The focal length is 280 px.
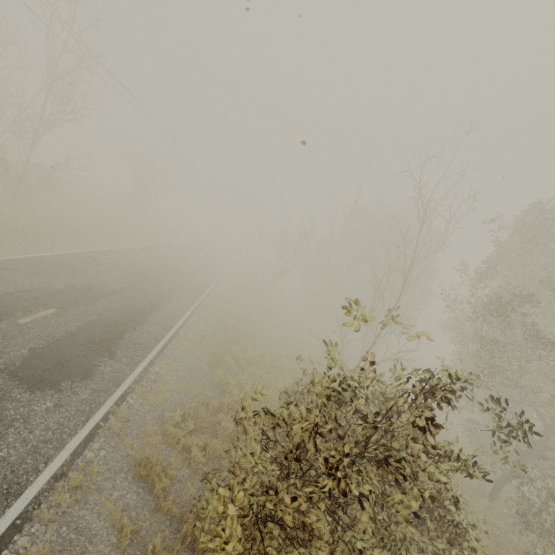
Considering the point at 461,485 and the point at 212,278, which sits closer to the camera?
the point at 461,485

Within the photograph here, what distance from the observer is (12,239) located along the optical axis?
44.6ft

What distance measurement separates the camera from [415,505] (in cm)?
283

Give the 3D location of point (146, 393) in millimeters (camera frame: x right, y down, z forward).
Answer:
(-4094, 3608, 8648)

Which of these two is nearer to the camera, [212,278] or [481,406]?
[481,406]

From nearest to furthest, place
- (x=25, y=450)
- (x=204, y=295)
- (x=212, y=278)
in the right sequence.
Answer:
(x=25, y=450)
(x=204, y=295)
(x=212, y=278)

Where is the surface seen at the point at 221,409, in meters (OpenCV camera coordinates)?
(-1.98, 4.69, 9.84)

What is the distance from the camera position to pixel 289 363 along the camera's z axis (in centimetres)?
1688

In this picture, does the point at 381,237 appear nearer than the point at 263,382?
No

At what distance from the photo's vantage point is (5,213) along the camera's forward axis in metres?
15.7

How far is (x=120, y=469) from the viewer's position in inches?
243

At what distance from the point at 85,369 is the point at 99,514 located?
3960 millimetres

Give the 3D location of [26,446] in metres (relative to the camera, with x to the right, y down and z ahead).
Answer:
(-4.93, 3.31, 5.45)

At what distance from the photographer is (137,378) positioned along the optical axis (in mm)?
8914

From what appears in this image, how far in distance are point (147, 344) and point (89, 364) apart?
265 cm

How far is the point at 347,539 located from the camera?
169 inches

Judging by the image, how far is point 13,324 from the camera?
8.07 meters

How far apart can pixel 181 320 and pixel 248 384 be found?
5.28 metres

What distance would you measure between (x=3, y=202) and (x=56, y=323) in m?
14.0

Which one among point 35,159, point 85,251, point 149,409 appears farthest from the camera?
point 35,159
